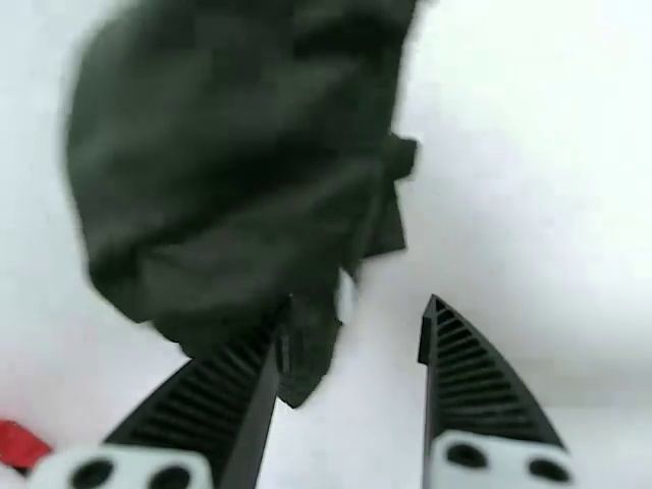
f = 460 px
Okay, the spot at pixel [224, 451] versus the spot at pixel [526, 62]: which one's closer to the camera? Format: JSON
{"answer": "spot at pixel [224, 451]"}

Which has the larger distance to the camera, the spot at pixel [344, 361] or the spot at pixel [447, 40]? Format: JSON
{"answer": "spot at pixel [344, 361]"}

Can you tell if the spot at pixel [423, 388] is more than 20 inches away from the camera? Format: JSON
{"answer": false}

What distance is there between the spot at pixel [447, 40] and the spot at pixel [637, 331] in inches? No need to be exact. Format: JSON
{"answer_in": 7}

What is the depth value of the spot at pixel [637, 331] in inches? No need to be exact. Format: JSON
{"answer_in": 9}

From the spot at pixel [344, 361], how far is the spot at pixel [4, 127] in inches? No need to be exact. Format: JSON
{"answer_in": 9}

